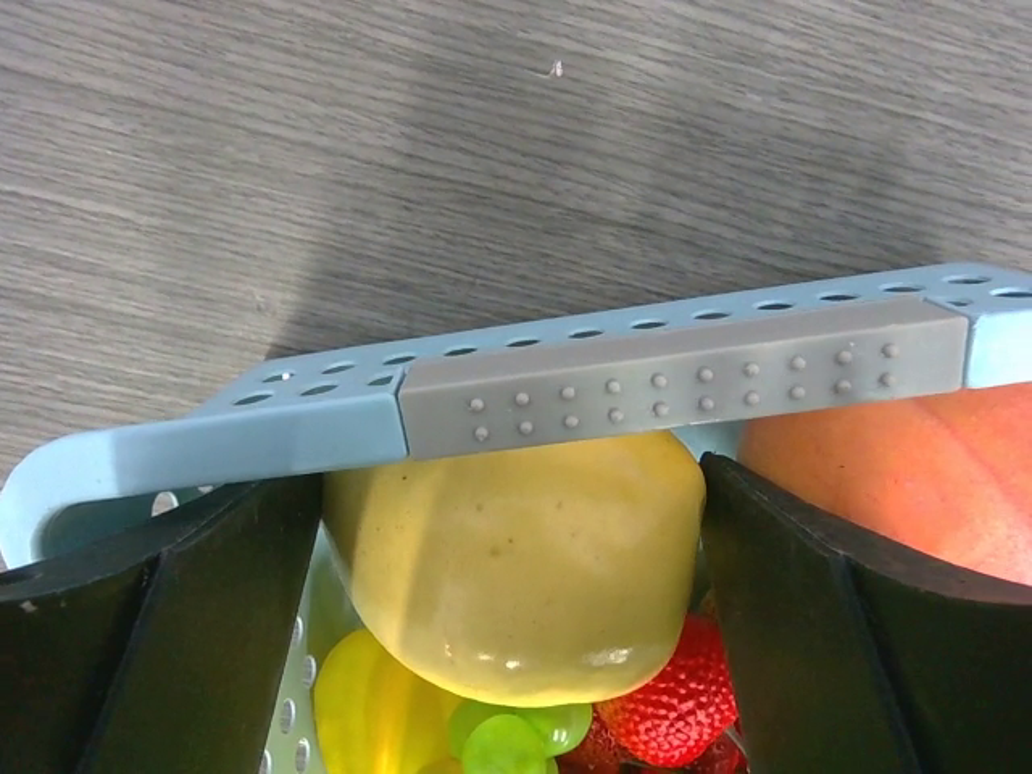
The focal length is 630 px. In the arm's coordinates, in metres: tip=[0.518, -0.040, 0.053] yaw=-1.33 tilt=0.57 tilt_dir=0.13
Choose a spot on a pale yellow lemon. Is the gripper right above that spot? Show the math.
Pale yellow lemon: at (516, 549)
Spot straight below the gripper: (507, 461)
Offset right in the image ~ -0.001 m
Offset up in the image ~ 0.000 m
Image right, in the arm's axes = (cos(yaw), sin(yaw)) = (cos(-1.33), sin(-1.33)) = (0.238, -0.971)
Image up, in the arm's axes = (-sin(yaw), cos(yaw)) = (0.971, 0.238)
Move = offset right * image right + offset up * image up = -0.001 * (0.238, -0.971) + 0.000 * (0.971, 0.238) = (0.000, 0.001) m
Target = tip + move = (0.518, -0.040) + (0.000, 0.001) = (0.518, -0.039) m
Distance to move = sqrt(0.000**2 + 0.001**2) = 0.001 m
Lined up (within 0.02 m)? 0.001 < 0.02, so yes
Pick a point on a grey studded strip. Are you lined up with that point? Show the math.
Grey studded strip: at (678, 387)
Spot straight below the gripper: (507, 461)
Offset right in the image ~ 0.020 m
Offset up in the image ~ 0.036 m
Image right, in the arm's axes = (cos(yaw), sin(yaw)) = (cos(-1.33), sin(-1.33)) = (0.238, -0.971)
Image up, in the arm's axes = (-sin(yaw), cos(yaw)) = (0.971, 0.238)
Move = offset right * image right + offset up * image up = 0.020 * (0.238, -0.971) + 0.036 * (0.971, 0.238) = (0.040, -0.011) m
Target = tip + move = (0.518, -0.040) + (0.040, -0.011) = (0.558, -0.051) m
Distance to move = sqrt(0.040**2 + (-0.011)**2) = 0.041 m
Lined up (within 0.02 m)? 0.041 >= 0.02, so no
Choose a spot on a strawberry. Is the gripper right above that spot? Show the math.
Strawberry: at (678, 707)
Spot straight below the gripper: (507, 461)
Offset right in the image ~ 0.038 m
Offset up in the image ~ -0.051 m
Image right, in the arm's axes = (cos(yaw), sin(yaw)) = (cos(-1.33), sin(-1.33)) = (0.238, -0.971)
Image up, in the arm's axes = (-sin(yaw), cos(yaw)) = (0.971, 0.238)
Move = offset right * image right + offset up * image up = 0.038 * (0.238, -0.971) + (-0.051) * (0.971, 0.238) = (-0.040, -0.049) m
Target = tip + move = (0.518, -0.040) + (-0.040, -0.049) = (0.478, -0.089) m
Distance to move = sqrt((-0.040)**2 + (-0.049)**2) = 0.063 m
Lined up (within 0.02 m)? 0.063 >= 0.02, so no
